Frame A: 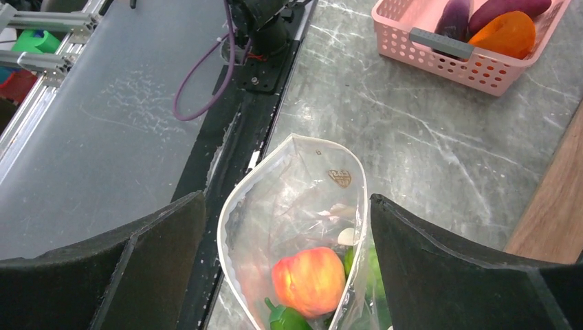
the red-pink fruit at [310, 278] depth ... 30 centimeters.
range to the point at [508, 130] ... 39 centimeters.
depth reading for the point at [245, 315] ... 38 centimeters.
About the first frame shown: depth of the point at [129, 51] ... 62 centimeters.
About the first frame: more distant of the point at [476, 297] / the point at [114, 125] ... The point at [114, 125].
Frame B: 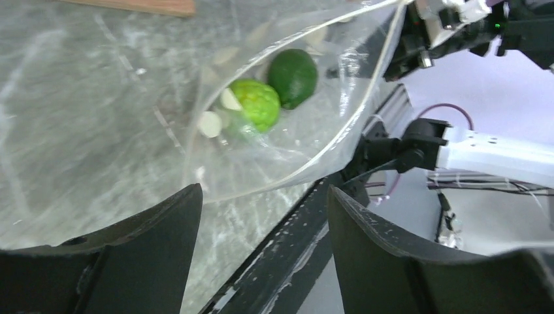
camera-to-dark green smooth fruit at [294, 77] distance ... 35 centimeters.
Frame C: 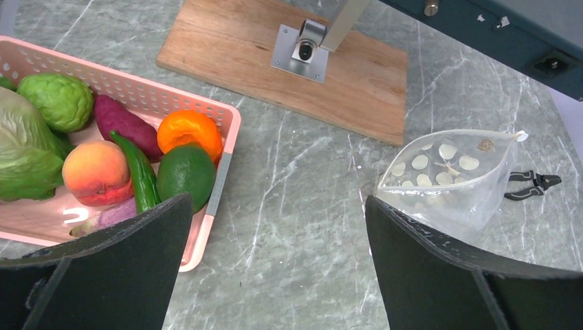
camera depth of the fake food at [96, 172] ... 32 centimeters.
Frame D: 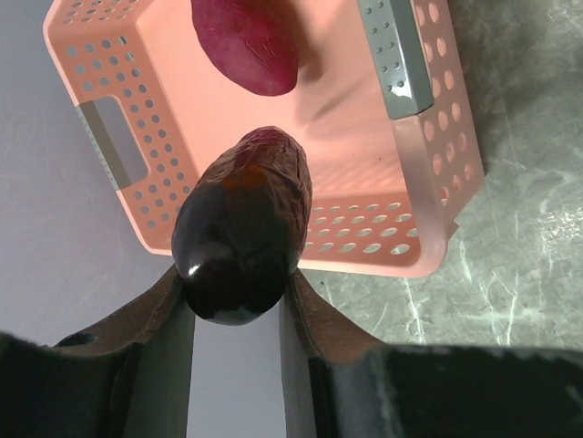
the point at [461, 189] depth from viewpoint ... 19 centimeters.
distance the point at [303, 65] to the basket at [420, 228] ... 15 centimeters.
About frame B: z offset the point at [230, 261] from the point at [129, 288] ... 28 centimeters.
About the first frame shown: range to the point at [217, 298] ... 40 centimeters.
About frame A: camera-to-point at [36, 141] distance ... 59 centimeters.
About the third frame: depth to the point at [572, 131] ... 71 centimeters.
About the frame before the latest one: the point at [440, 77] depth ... 64 centimeters.
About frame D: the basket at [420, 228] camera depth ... 16 centimeters.
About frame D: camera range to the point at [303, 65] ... 26 centimeters.
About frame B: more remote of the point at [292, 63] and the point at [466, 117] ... The point at [466, 117].
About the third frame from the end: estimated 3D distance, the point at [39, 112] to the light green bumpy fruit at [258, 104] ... 20 centimeters.
